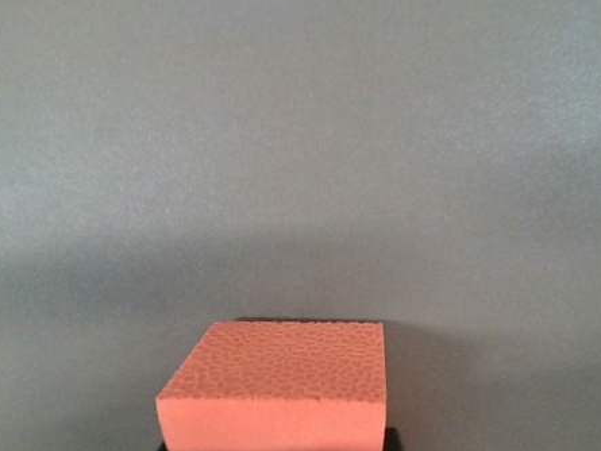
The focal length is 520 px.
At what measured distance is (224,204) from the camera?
180mm

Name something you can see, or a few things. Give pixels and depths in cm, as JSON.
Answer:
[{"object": "orange block", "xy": [277, 401], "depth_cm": 12.1}]

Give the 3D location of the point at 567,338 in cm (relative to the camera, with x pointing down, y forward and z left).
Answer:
(3.7, 16.7, -8.9)

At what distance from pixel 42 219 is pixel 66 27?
67mm

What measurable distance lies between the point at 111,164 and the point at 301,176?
67 millimetres

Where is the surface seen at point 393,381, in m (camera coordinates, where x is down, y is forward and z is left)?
(0.054, 0.176, -0.032)

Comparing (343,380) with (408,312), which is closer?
(343,380)

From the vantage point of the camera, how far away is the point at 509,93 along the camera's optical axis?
16.7cm

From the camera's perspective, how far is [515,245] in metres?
0.169

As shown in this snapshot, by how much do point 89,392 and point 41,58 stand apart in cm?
12.1

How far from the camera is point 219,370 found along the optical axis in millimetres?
137

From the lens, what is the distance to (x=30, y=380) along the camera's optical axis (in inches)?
7.81

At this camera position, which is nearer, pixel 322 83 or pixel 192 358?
pixel 192 358

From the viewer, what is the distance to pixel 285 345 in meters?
0.152

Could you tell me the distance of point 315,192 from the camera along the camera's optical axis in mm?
175

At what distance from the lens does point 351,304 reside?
0.176 meters

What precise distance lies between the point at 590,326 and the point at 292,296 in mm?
99
